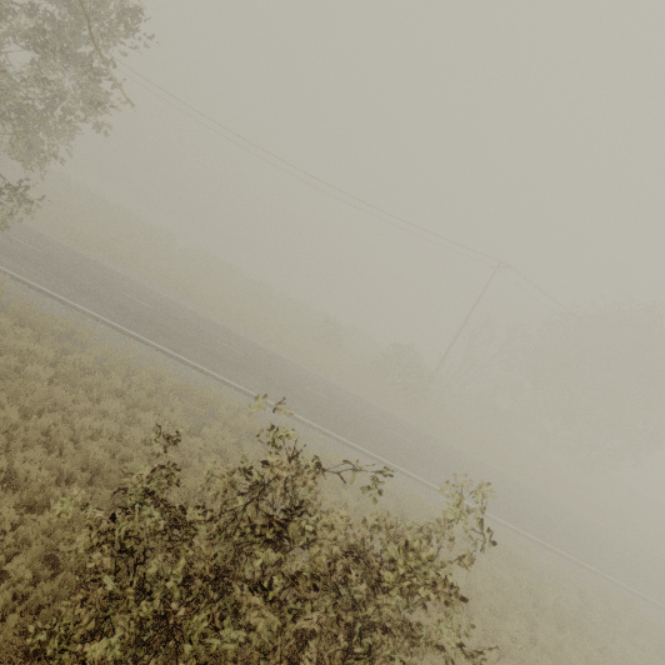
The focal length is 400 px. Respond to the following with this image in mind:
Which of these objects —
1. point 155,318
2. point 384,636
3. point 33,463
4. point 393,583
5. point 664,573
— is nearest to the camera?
point 393,583

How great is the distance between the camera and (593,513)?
28078 millimetres

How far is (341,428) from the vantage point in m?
18.2

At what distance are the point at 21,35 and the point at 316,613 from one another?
1300 cm

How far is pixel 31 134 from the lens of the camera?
11.4m

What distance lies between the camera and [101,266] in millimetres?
21473

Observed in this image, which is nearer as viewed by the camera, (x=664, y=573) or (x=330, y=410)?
(x=330, y=410)

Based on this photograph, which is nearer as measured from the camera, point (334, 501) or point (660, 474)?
point (334, 501)

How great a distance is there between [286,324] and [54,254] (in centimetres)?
1638

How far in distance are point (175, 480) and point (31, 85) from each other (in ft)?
34.7

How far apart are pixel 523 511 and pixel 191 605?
63.2ft

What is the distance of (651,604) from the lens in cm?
1861

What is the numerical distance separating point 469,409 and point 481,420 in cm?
160

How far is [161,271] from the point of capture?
89.1ft

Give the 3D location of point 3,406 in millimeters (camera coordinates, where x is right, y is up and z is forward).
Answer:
(-7814, -1773, 9183)

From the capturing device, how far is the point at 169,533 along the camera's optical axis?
5324 millimetres

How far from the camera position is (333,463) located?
1420cm

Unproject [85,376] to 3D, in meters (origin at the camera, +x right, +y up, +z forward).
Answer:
(-7.15, -1.30, 11.29)

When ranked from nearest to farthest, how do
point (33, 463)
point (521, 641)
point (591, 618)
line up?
point (33, 463), point (521, 641), point (591, 618)

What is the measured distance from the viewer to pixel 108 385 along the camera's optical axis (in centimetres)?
1142
